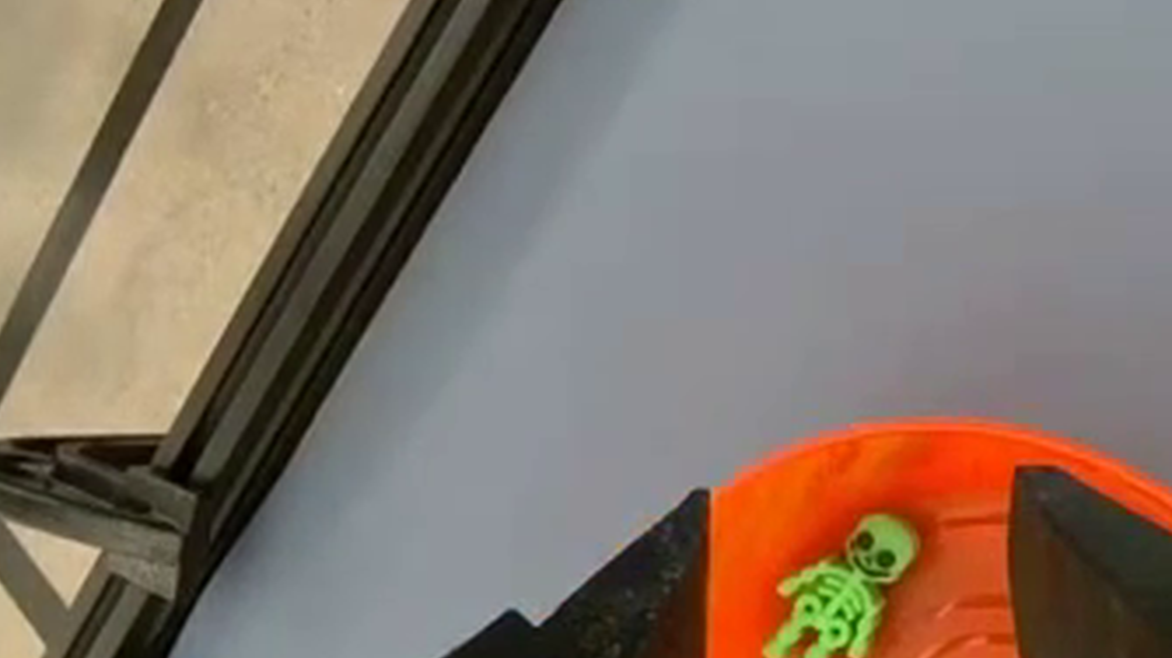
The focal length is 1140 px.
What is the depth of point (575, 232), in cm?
24.1
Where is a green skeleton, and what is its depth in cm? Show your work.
Pixel: (830, 593)
Endpoints: (791, 575), (879, 619)
Span in the image = √((879 - 791)² + (619 - 575)²) = 98 px
Actual span ≈ 1.7 cm
Depth = focal length × actual span / span in the image = 1140 × 1.7 / 98 = 19.8 cm
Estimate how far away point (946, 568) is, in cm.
19.8
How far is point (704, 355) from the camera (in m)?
0.226
